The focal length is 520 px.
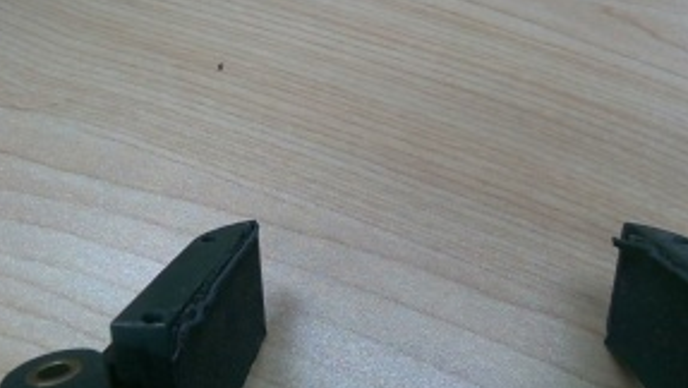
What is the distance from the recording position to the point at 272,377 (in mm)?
102

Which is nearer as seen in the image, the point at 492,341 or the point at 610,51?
the point at 492,341

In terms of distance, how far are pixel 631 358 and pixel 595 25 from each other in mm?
102

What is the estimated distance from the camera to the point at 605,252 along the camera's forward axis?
0.110 meters

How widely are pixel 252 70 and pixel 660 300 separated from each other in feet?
0.371

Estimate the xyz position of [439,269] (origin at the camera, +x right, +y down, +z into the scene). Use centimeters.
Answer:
(2.1, 1.6, 11.1)

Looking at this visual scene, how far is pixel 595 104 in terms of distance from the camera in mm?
131

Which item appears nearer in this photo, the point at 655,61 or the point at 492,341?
the point at 492,341

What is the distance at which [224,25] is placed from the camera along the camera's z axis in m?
0.155

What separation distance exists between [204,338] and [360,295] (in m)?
0.044

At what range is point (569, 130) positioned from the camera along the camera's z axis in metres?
0.128

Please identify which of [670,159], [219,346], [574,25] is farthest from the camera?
[574,25]

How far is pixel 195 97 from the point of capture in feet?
0.464

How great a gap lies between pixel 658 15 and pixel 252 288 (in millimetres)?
140

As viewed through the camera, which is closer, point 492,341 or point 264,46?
point 492,341

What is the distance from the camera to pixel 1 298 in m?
0.115

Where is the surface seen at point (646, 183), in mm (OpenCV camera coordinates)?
(72, -3, 118)

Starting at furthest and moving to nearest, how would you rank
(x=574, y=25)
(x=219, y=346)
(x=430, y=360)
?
(x=574, y=25), (x=430, y=360), (x=219, y=346)

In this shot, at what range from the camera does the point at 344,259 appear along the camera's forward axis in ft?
0.374

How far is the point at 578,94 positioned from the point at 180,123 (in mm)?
103

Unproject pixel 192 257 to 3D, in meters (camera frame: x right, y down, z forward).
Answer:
(-0.022, 0.010, 0.080)

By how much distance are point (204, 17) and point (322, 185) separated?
6.9cm

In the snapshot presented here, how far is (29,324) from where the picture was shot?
0.111 metres
